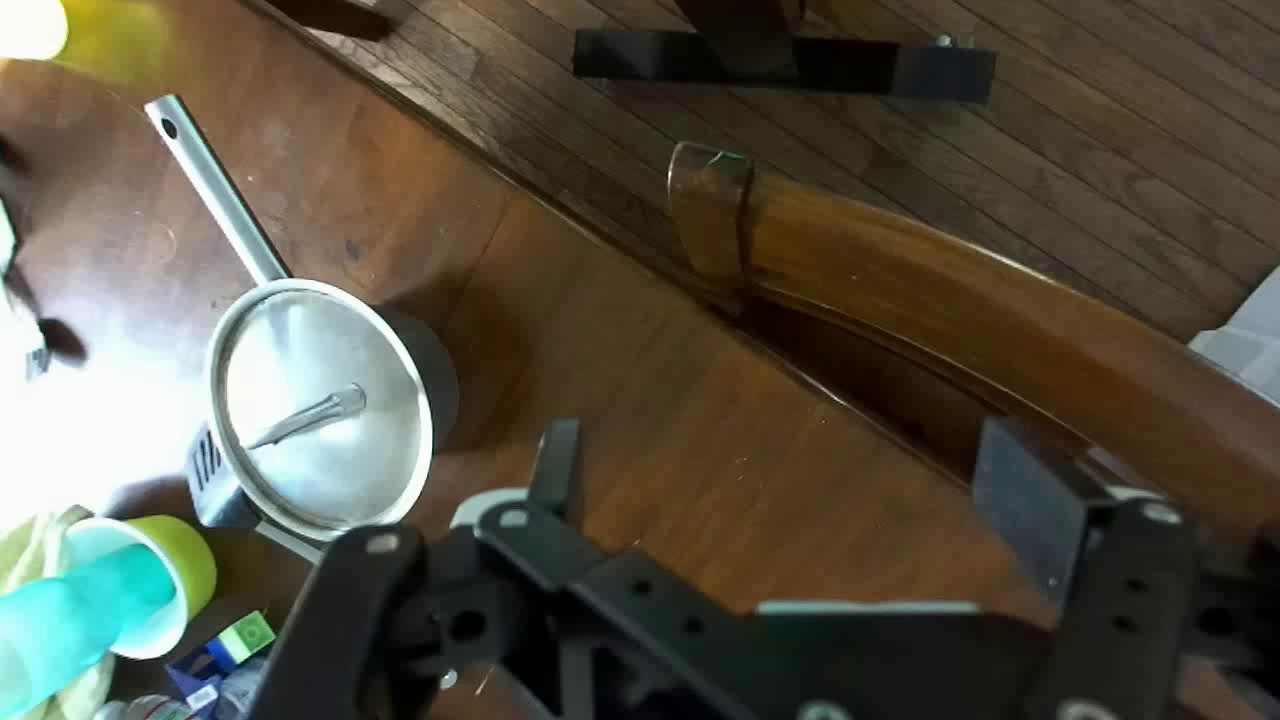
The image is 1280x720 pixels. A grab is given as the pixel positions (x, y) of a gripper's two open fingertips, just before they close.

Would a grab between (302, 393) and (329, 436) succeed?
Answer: Yes

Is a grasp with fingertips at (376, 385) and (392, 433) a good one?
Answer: No

